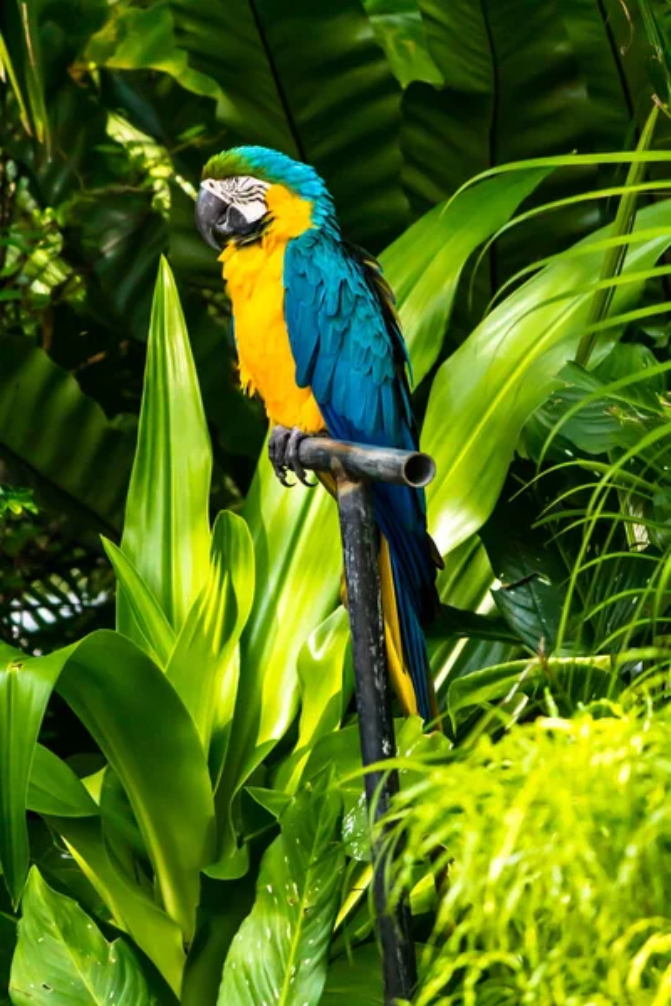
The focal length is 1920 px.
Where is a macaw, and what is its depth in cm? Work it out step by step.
Pixel: (322, 362)
Edges: (247, 146), (433, 715)
Span in pixels = sqrt((433 - 247)**2 + (715 - 146)**2) = 599 px
Real span ~ 81.0 cm
Distance from the camera = focal length * real span / span in pixels = 1920 * 81.0 / 599 = 259.6 cm
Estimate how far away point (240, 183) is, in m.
2.615
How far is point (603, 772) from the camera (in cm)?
175.5
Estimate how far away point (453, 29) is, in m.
3.688
